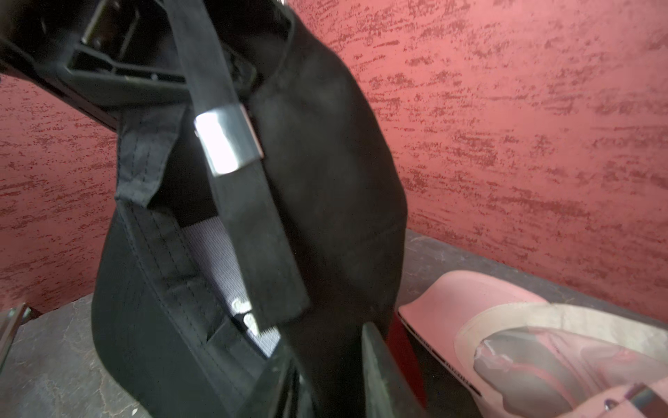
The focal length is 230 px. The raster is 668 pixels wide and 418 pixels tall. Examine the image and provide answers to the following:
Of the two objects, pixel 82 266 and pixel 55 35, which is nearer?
pixel 55 35

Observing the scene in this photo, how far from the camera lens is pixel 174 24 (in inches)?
3.38

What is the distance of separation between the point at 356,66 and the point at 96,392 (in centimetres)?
70.6

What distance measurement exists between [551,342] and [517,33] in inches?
15.41

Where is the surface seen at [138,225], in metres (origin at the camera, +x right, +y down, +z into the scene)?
(-0.107, 0.011, 0.131)

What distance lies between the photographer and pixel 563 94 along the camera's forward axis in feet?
1.043

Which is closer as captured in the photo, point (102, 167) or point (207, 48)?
point (207, 48)

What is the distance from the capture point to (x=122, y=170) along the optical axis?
129 millimetres

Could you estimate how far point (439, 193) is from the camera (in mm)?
503

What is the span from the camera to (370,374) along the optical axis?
7.9 centimetres

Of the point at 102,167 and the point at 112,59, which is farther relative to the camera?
the point at 102,167

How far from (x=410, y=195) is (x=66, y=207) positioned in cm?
75.9

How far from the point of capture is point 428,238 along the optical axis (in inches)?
21.18

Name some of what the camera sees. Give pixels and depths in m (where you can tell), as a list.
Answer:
- silver buckle (228, 141): 0.081 m
- black strap (252, 224)

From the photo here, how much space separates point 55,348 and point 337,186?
0.595 m

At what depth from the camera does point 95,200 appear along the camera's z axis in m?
0.527

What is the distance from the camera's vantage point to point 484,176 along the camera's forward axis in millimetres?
427

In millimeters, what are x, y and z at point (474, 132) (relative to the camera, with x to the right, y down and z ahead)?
(256, -118, 415)
